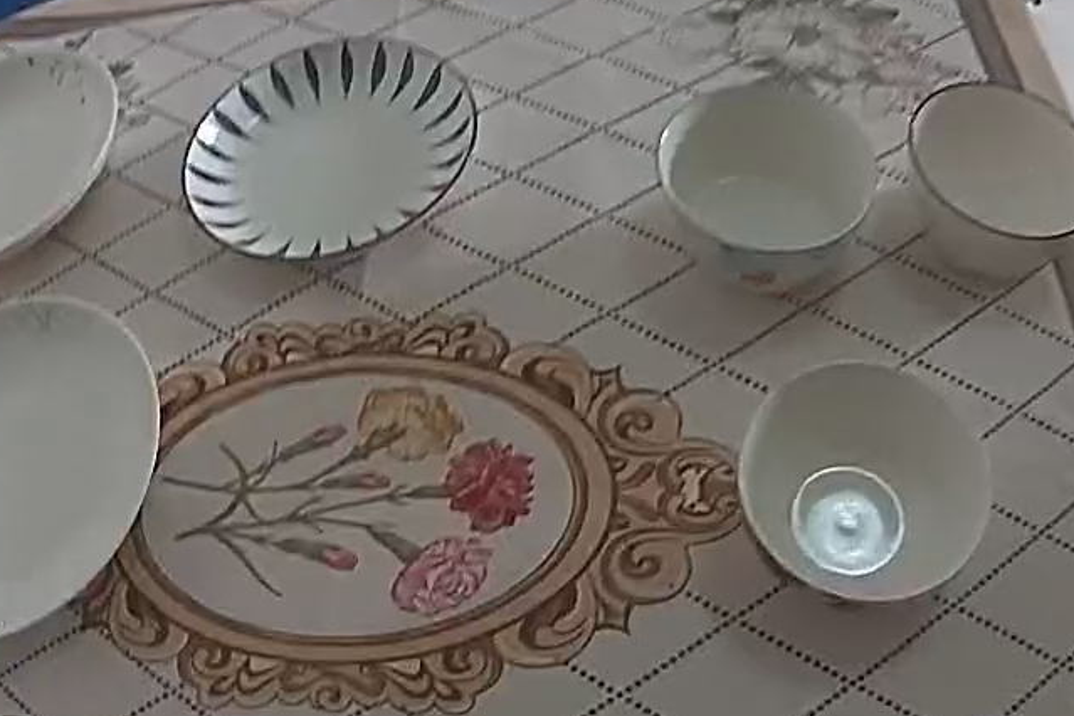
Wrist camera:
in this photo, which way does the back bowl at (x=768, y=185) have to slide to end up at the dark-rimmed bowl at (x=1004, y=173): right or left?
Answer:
right
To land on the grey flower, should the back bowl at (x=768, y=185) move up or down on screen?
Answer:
down
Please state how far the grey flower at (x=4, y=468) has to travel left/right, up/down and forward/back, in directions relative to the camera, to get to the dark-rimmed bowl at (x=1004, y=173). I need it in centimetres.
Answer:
right 55.7 cm, up 16.5 cm and forward 0.1 cm
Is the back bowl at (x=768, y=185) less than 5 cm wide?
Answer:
no
